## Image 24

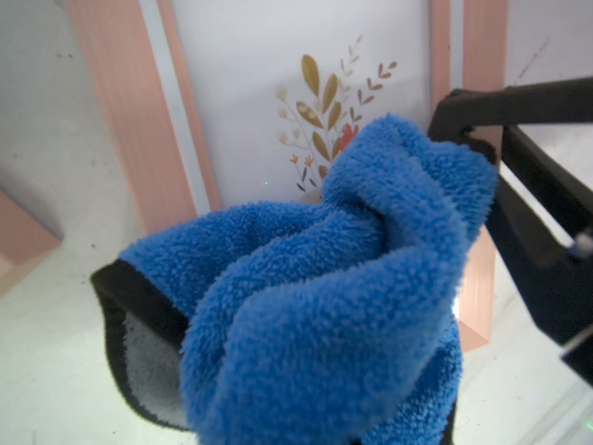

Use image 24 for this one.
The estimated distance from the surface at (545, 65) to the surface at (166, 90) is 17.3 centimeters.
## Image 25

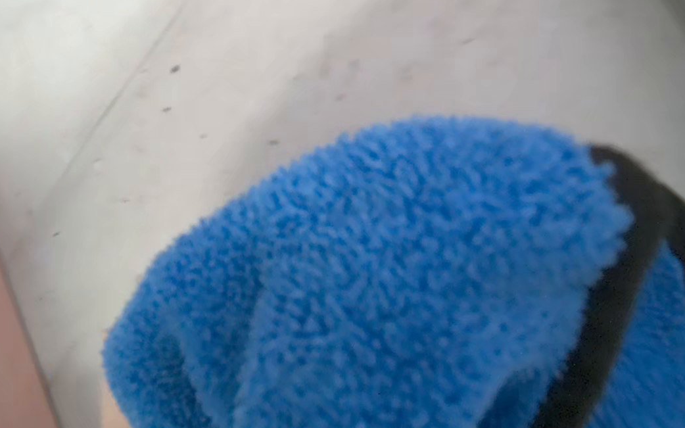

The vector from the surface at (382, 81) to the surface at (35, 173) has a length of 14.9 centimeters.
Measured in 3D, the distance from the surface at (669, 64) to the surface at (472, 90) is 4.4 centimeters.
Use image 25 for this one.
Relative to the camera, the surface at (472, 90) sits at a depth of 11.8 centimeters.
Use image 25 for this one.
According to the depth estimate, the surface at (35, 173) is 18.1 centimeters from the camera.
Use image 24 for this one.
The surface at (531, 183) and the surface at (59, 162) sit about 17.9 centimeters from each other.
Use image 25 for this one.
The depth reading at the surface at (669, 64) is 10.2 centimeters.
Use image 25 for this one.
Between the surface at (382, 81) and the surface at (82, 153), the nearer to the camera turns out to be the surface at (382, 81).
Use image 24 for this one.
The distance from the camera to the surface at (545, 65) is 11.6 centimeters.
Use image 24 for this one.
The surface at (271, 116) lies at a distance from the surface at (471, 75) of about 9.2 centimeters.
